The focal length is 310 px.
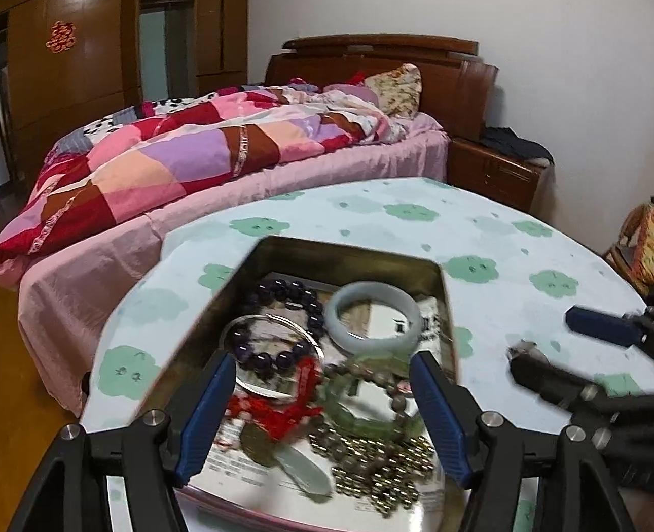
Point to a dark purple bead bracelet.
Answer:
(282, 326)

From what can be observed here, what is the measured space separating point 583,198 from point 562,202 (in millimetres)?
143

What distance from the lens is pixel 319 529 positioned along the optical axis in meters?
0.082

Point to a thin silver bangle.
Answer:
(267, 355)

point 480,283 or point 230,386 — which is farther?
point 480,283

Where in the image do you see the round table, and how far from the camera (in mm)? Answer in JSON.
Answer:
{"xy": [495, 238], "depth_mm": 347}

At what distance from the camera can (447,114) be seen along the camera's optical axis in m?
1.543

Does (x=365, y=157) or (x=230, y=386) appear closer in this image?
(x=230, y=386)

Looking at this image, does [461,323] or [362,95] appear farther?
[362,95]

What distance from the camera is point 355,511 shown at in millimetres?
119

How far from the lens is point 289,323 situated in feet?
0.683

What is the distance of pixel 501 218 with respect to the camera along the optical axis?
0.390 meters

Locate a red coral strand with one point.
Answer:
(279, 422)

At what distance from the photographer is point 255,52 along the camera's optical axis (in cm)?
281.8

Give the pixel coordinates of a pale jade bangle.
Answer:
[372,315]

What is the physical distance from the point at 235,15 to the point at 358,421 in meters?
3.829

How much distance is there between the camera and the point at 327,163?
41.37 inches

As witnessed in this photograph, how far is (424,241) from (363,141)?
103.3cm

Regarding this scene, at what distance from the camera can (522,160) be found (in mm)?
1306

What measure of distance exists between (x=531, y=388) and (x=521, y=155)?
161.7 centimetres

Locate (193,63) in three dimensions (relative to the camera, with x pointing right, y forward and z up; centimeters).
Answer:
(-135.2, 249.2, 208.3)

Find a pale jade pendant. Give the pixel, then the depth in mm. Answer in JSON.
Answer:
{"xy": [307, 470], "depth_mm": 135}

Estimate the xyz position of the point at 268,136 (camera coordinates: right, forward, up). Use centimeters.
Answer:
(-19.3, 96.7, 43.3)
